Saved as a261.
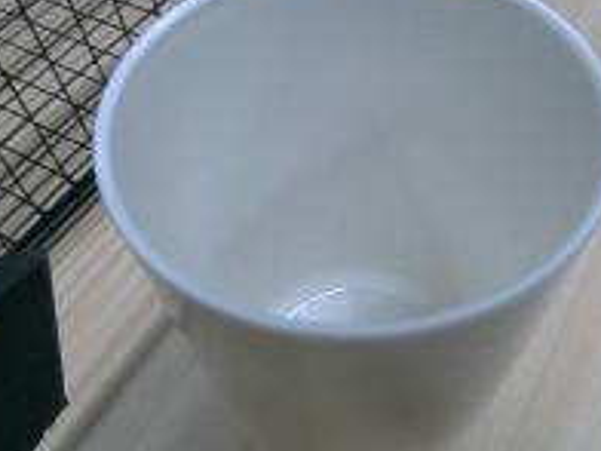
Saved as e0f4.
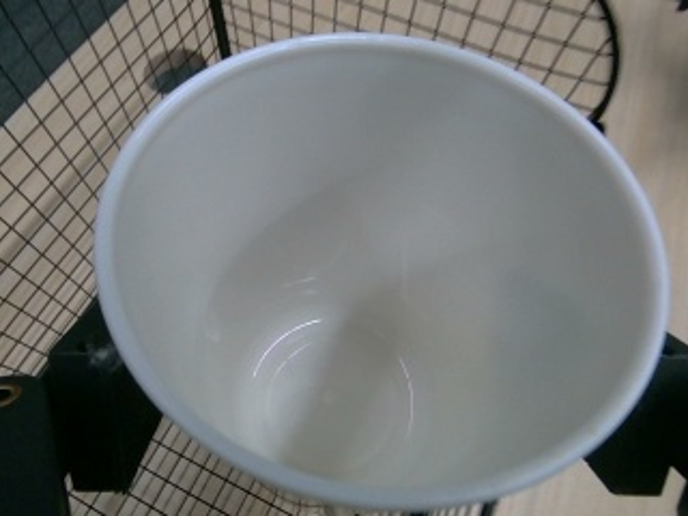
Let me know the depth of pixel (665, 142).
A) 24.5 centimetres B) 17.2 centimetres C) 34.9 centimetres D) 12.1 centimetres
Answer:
C
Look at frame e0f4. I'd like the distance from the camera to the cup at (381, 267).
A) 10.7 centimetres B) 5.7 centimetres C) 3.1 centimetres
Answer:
A
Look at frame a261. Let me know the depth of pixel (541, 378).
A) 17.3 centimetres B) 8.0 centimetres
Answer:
A
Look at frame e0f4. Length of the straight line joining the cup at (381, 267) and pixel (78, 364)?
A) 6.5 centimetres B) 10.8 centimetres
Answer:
A
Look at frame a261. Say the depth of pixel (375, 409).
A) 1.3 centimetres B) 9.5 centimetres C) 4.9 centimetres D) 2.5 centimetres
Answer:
B
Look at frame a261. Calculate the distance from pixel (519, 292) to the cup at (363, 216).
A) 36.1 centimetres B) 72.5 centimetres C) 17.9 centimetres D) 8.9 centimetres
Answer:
D
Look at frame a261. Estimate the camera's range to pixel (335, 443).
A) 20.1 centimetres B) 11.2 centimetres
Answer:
B
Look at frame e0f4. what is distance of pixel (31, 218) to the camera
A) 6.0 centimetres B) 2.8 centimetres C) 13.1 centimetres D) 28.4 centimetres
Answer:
D
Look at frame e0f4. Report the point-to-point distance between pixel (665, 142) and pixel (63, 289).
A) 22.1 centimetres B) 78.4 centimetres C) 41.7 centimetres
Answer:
C
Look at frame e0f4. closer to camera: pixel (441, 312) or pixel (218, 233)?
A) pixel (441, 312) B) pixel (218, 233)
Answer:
B
